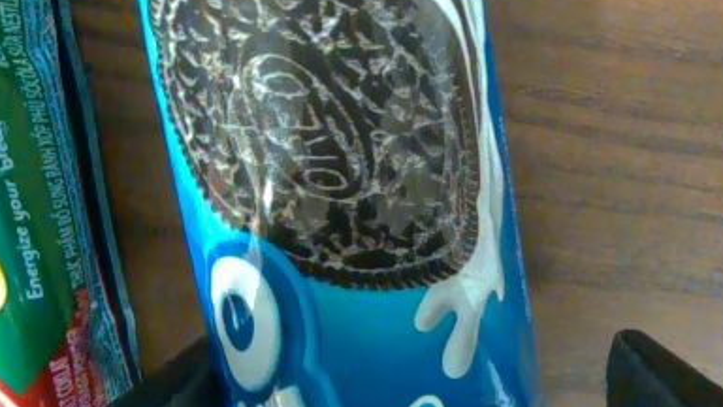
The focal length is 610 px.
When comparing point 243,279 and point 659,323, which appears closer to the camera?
point 243,279

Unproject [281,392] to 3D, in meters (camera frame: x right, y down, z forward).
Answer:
(-0.009, 0.023, 0.078)

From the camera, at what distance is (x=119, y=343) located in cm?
10.9

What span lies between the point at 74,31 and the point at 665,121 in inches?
4.04

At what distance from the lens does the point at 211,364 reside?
86 millimetres

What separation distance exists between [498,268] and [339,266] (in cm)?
2.0

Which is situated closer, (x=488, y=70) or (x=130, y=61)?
(x=488, y=70)

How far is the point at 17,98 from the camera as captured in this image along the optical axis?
9.3 cm

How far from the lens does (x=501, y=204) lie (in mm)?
79

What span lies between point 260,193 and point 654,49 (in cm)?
6.9

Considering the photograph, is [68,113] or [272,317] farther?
[68,113]

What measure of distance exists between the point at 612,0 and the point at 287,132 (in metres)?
0.061

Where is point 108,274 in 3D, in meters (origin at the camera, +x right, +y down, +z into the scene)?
(-0.043, 0.012, 0.109)

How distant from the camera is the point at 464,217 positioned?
0.246ft

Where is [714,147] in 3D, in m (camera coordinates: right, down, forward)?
(0.060, -0.009, 0.098)

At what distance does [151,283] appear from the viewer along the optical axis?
117 mm

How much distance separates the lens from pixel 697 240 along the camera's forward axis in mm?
102

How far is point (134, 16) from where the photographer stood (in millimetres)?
106

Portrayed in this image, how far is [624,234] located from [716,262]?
17 mm

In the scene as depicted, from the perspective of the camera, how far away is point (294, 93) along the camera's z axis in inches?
2.77
